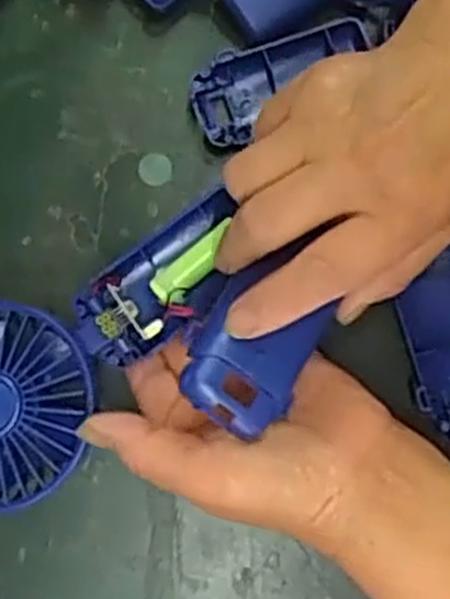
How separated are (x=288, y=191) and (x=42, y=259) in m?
0.157

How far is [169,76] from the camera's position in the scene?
0.432 m

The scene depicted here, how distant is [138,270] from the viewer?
0.404 metres

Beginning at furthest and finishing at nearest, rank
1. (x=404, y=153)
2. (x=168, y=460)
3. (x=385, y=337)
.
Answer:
(x=385, y=337), (x=168, y=460), (x=404, y=153)

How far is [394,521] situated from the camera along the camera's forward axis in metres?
0.349

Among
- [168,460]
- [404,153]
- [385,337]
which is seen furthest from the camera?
[385,337]

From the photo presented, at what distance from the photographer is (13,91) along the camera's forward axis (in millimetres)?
428

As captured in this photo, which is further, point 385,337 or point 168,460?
point 385,337

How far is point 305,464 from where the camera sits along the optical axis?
1.140 ft

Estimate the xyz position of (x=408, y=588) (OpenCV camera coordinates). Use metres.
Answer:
(0.068, 0.106, 0.348)

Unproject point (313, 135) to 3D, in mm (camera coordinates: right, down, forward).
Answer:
(33, -62, 318)

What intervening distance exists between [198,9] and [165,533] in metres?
0.259

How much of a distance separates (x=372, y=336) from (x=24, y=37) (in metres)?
0.233

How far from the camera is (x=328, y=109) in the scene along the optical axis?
0.317 metres

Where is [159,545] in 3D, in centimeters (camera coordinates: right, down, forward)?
(-3.1, 11.2, 42.1)

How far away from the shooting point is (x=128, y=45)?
16.98 inches

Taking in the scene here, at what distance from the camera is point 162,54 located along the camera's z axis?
0.433 m

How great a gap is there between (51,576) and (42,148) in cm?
20.3

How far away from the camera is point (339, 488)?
34.8 cm

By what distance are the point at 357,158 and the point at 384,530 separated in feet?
0.463

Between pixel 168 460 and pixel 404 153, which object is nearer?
pixel 404 153

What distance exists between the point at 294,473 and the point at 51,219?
0.175m
